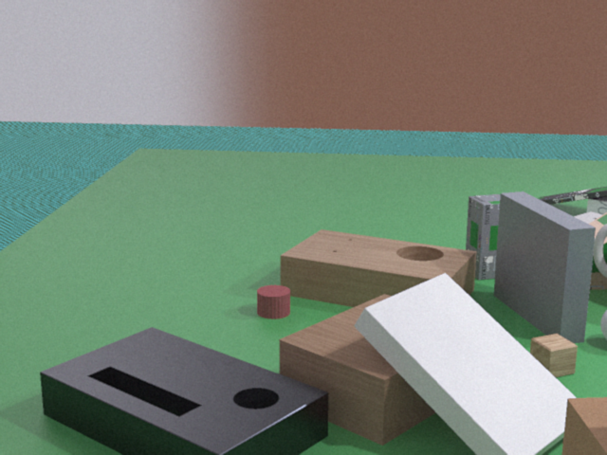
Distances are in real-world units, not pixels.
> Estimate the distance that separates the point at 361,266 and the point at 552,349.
0.23m
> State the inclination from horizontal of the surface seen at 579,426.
89°
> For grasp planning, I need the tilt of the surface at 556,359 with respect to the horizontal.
90°
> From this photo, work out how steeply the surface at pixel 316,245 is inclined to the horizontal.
0°
